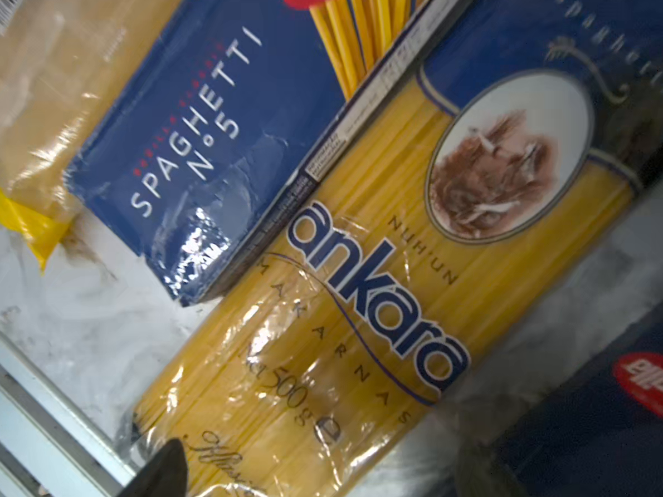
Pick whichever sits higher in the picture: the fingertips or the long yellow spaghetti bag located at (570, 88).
the long yellow spaghetti bag located at (570, 88)
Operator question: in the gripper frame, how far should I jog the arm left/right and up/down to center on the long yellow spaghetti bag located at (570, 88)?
right by 74 millimeters, up by 77 millimeters
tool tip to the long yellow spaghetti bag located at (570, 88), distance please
approx. 122 millimeters
